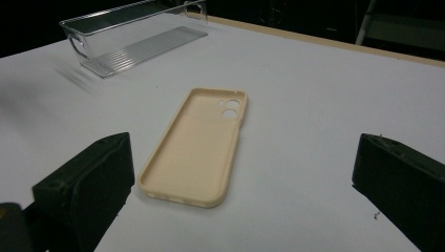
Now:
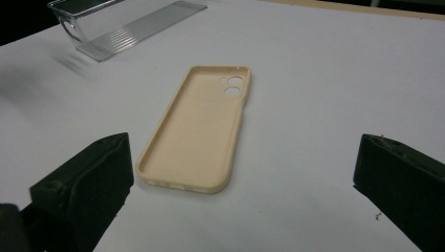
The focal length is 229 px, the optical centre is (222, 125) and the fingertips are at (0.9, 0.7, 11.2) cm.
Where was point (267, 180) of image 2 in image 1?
[261, 196]
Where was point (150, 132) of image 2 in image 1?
[152, 148]
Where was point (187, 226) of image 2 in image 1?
[184, 237]
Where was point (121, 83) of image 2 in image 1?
[124, 100]
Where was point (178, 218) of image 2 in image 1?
[177, 230]
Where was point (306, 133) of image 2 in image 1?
[299, 155]
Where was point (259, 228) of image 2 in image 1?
[253, 241]
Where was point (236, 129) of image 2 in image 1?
[233, 148]
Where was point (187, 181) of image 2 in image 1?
[186, 194]
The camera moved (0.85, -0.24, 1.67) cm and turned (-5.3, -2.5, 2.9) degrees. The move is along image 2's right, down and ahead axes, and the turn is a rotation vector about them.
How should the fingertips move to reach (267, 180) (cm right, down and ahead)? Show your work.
Same point in image 1: (261, 196)
Lens distortion: small
Corrected for the turn = (261, 196) rotated by (5.3, 2.5, -2.9) degrees = (273, 172)
Shift in y = 172 - 180 = -8 px, too small to triangulate
Depth by eye ~ 18.0 cm
Right of the camera = (x - centre x) * depth / focal length = (267 - 222) * 18.0 / 229 = 3.5 cm
Down from the camera = (y - centre y) * depth / focal length = (180 - 125) * 18.0 / 229 = 4.3 cm
From the fingertips = (right, down, depth) - fingertips = (3.5, 4.3, 18.0) - (0.9, 0.7, 11.2) = (2.6, 3.6, 6.8) cm
Between the fingers? no
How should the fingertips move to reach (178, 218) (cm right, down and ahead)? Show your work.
Same point in image 1: (177, 230)
Lens distortion: small
Corrected for the turn = (177, 230) rotated by (5.3, 2.5, -2.9) degrees = (193, 206)
Shift in x = 193 - 178 = 15 px
Pixels from centre = 193 - 222 = -29 px
Depth = (focal length * move right - pixels from centre * move ahead) / shift = (229 * 0.85 - (-29) * 1.67) / 15 = (194.65 - (-48.43)) / 15 = 243.08 / 15 = 16.2 cm
Right of the camera = (x - centre x) * depth / focal length = (178 - 222) * 16.2 / 229 = -3.1 cm
Down from the camera = (y - centre y) * depth / focal length = (218 - 125) * 16.2 / 229 = 6.6 cm
From the fingertips = (right, down, depth) - fingertips = (-3.1, 6.6, 16.2) - (0.9, 0.7, 11.2) = (-4.0, 5.9, 5.0) cm
Between the fingers? no
